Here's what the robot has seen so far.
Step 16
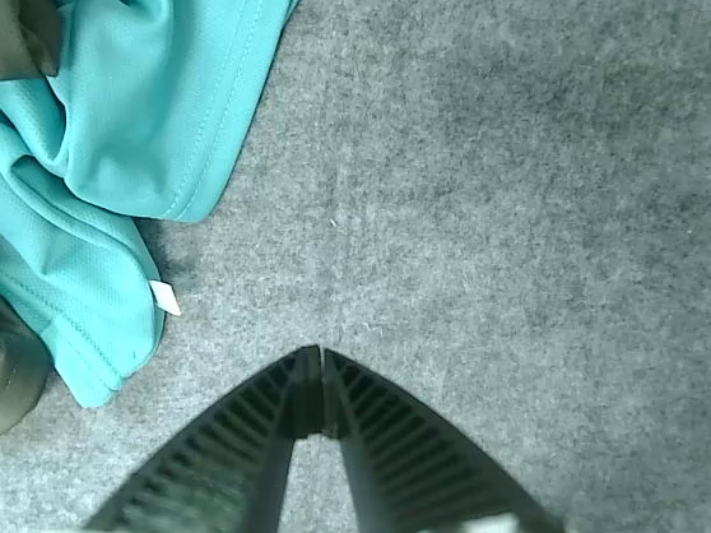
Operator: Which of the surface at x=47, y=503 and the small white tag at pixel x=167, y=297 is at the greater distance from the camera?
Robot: the surface at x=47, y=503
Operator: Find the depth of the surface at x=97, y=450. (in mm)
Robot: approximately 255 mm
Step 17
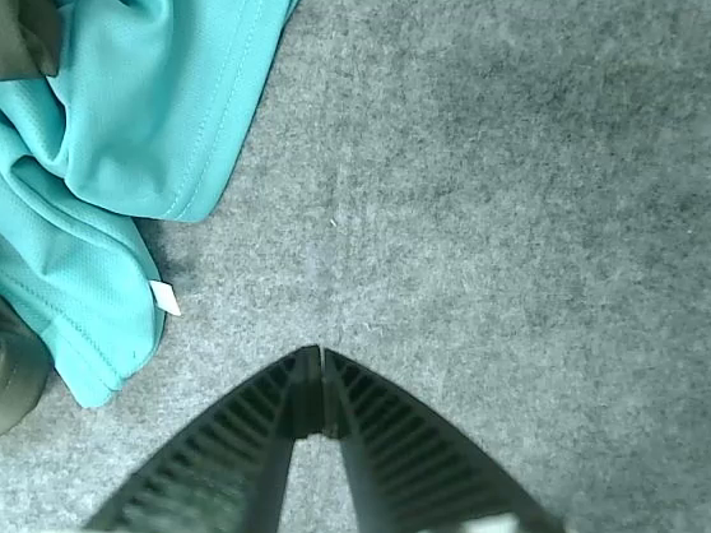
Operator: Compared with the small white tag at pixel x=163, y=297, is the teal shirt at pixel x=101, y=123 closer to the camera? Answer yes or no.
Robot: yes
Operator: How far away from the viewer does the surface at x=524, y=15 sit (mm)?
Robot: approximately 205 mm
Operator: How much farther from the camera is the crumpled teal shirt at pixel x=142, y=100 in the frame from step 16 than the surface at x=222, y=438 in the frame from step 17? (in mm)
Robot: 95 mm
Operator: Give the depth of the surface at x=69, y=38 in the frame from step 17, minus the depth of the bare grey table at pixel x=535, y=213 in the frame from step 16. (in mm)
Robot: -40 mm
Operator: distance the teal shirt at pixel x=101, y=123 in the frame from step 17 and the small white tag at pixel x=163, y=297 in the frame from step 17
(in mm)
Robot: approximately 70 mm
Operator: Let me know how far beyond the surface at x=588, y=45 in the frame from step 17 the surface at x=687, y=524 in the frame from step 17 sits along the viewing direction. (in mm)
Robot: approximately 39 mm
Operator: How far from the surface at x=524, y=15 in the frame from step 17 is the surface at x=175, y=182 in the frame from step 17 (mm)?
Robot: approximately 140 mm
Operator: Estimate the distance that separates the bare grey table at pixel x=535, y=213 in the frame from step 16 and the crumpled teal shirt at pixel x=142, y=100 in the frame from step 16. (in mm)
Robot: approximately 148 mm
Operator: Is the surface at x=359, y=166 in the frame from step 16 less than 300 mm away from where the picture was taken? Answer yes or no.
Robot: yes
